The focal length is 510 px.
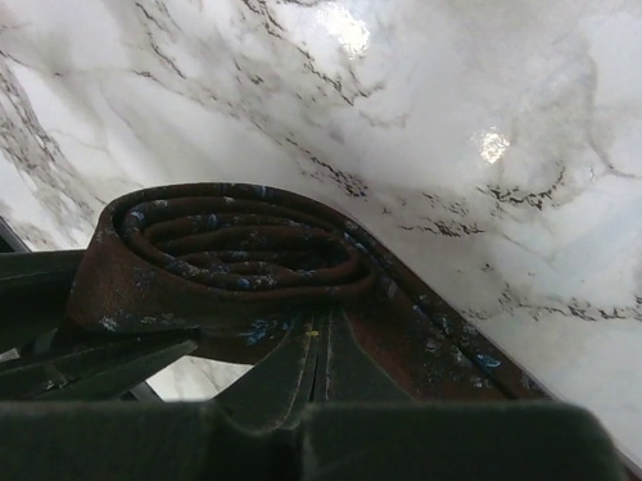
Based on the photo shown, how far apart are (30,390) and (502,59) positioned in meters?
0.124

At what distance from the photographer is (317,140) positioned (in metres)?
0.153

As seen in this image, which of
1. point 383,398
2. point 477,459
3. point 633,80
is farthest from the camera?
point 633,80

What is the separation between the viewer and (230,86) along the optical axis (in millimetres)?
164

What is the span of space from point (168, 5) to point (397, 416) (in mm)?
168

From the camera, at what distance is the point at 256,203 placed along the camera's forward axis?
0.144 m

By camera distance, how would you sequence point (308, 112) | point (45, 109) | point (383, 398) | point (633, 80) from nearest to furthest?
point (383, 398)
point (633, 80)
point (308, 112)
point (45, 109)

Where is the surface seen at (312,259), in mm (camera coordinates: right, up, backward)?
(-2, -6, -146)

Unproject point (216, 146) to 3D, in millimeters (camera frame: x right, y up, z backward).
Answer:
(-36, 32, -177)

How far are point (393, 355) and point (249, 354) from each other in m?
0.045

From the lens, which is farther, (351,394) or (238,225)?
(238,225)

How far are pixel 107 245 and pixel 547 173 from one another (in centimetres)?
10.2

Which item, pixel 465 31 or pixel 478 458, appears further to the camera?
pixel 465 31

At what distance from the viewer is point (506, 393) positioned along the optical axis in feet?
0.466

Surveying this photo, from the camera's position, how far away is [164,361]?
0.124 meters

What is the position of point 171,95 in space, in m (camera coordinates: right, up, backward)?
(-0.052, 0.051, -0.179)

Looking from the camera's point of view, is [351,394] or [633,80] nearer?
[351,394]

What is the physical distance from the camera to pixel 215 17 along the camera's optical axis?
0.517 feet

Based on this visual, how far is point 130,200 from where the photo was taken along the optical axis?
0.119m

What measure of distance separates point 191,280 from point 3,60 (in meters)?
0.183

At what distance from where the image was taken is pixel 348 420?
1.31 inches

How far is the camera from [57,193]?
24.3 centimetres

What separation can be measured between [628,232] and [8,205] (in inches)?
11.28
